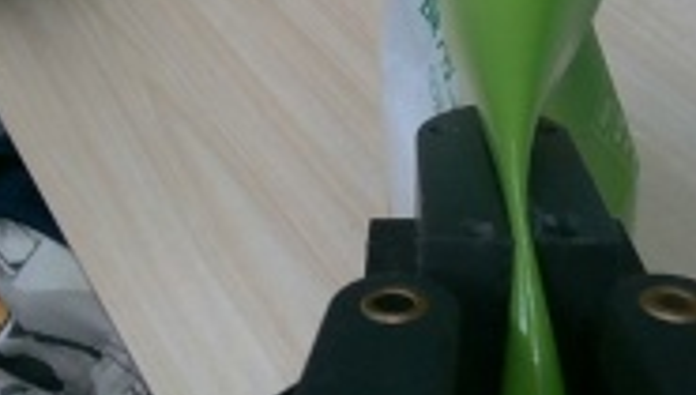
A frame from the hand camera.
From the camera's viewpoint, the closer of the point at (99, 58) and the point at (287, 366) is the point at (287, 366).
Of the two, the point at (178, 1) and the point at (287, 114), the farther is the point at (178, 1).
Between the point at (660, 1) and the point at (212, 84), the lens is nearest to the point at (660, 1).
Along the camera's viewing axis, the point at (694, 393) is 60 mm out.
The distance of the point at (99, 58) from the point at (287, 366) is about 185 mm.
